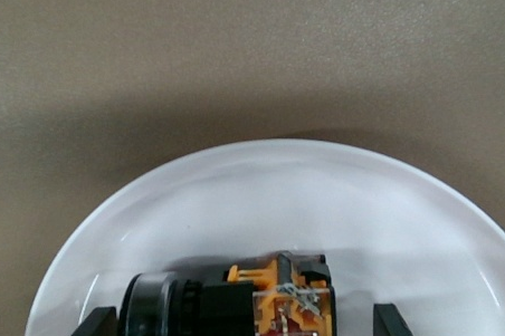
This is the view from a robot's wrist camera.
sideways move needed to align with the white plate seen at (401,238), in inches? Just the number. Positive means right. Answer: 2.1
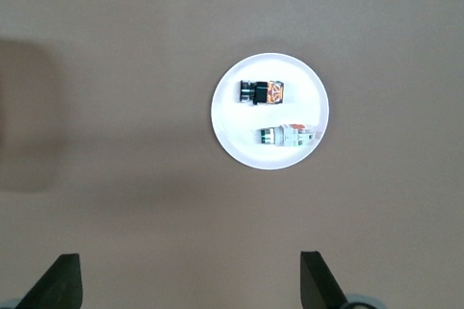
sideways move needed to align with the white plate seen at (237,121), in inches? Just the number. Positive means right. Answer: 2.0
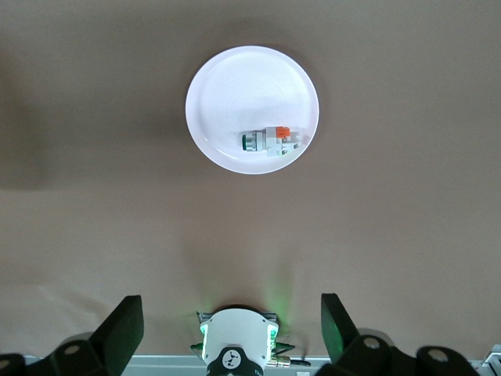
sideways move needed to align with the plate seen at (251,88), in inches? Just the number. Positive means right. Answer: 0.5
